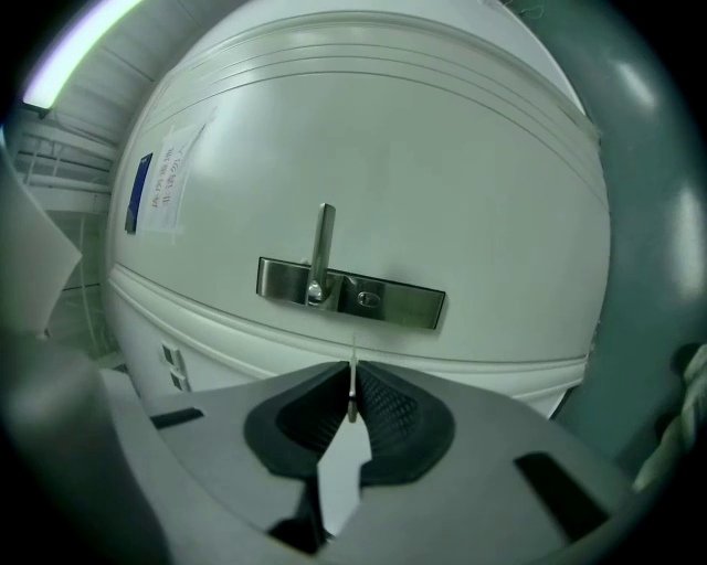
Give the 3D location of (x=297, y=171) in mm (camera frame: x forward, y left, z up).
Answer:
(253, 98, 191)

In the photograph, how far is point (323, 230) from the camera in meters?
0.201

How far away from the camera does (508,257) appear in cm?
24.8

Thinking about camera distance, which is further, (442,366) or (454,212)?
(442,366)

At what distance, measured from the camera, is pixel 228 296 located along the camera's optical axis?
0.954ft

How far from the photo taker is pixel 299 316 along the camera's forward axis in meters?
0.286

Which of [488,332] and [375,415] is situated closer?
[375,415]

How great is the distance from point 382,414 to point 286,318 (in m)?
0.257

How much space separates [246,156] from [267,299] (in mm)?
290

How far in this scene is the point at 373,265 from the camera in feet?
0.874

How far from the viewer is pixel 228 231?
0.898 ft

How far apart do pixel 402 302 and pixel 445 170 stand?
24.3 centimetres

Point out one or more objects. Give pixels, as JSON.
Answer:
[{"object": "thin metal key", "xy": [351, 393]}]

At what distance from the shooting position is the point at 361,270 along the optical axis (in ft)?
0.882

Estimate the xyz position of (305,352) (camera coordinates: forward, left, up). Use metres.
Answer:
(0.290, 0.090, -0.134)

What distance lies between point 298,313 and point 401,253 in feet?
0.671

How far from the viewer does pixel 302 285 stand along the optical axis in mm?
267

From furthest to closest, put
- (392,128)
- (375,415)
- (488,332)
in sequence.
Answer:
(488,332), (392,128), (375,415)
